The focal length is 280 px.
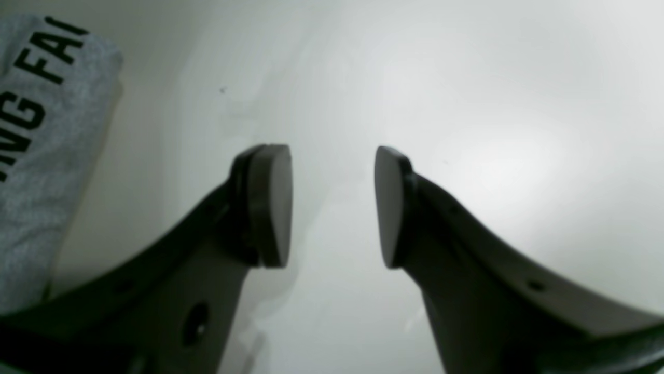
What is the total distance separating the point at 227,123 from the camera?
0.881 feet

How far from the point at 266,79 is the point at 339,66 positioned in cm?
7.6

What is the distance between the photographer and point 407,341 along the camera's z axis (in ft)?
0.83

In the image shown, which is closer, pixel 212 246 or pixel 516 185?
pixel 212 246

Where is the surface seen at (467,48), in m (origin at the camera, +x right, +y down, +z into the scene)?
(0.153, -0.158, 0.323)

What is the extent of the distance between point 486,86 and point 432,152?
0.11 m

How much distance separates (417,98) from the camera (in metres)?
0.30

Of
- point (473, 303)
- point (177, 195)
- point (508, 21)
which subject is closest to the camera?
point (473, 303)

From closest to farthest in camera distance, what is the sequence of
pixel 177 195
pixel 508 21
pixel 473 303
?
pixel 473 303, pixel 177 195, pixel 508 21

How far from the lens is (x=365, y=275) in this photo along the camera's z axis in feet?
0.85

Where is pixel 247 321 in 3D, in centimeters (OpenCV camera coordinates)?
(-7.2, 11.3, 23.8)

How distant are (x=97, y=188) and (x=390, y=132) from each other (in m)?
0.27

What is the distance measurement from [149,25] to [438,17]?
0.31 metres

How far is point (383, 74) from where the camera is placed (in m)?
0.30

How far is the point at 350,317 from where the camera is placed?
0.25 m

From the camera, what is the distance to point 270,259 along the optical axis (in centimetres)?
9.4

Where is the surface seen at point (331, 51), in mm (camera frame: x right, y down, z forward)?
(-2, -143, 298)

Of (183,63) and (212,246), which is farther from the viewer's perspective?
(183,63)

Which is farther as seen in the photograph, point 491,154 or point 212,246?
point 491,154

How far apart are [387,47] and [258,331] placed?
0.31 meters

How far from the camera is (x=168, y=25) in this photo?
27.9 cm

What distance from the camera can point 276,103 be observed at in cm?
27.9

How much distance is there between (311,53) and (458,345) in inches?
11.49
